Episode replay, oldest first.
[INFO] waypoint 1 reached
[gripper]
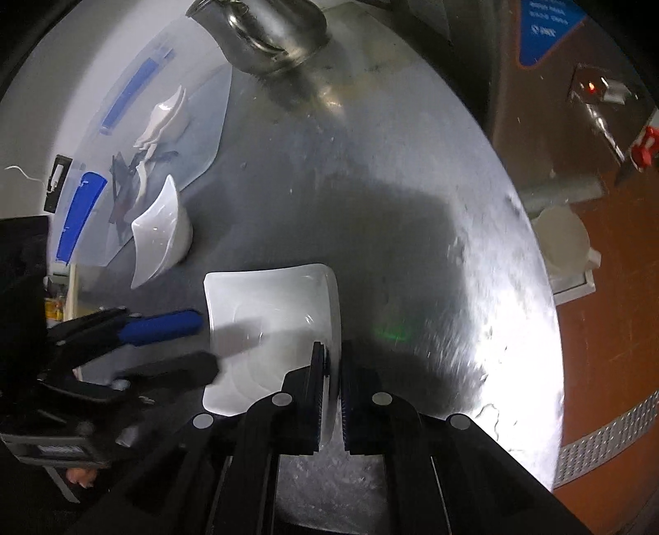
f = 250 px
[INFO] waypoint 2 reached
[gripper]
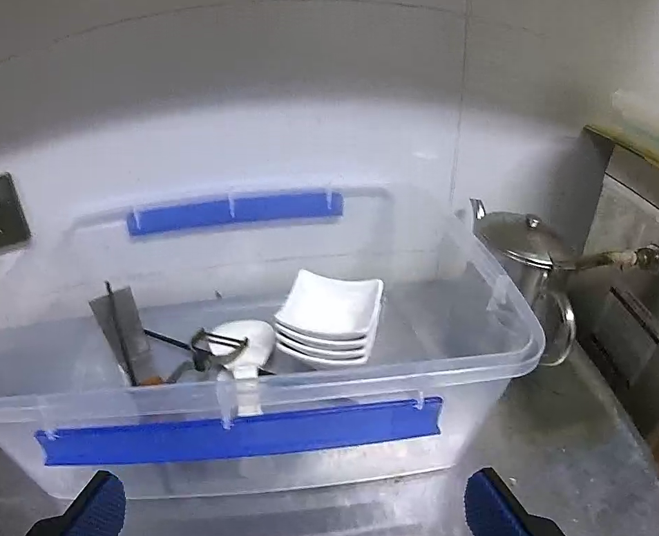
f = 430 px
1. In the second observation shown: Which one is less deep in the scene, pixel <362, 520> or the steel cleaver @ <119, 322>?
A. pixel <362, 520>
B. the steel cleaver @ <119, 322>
A
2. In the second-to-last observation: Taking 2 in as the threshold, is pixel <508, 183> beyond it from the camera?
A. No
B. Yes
B
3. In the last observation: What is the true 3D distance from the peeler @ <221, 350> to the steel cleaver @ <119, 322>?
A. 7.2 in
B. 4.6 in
B
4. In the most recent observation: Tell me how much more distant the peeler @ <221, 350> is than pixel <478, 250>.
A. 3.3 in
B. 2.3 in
B
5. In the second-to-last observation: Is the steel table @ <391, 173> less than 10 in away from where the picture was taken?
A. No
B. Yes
B
